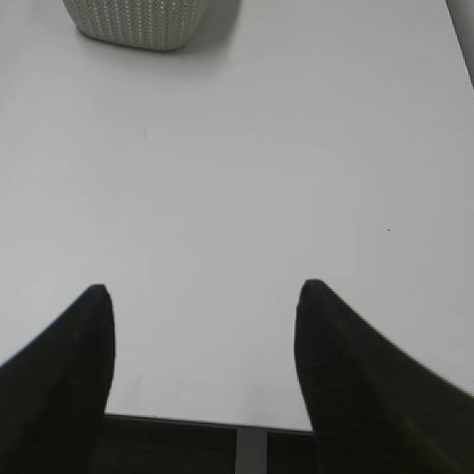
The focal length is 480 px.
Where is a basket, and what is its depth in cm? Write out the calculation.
Pixel: (159, 25)
Edge pixels: (77, 25), (197, 25)
Span in pixels = 197 - 77 = 120 px
Physical span ~ 11.3 cm
Distance = focal length * physical span / span in pixels = 480 * 11.3 / 120 = 45.2 cm
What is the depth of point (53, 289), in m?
0.342
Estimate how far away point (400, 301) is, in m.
0.361
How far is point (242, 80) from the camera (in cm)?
46.8
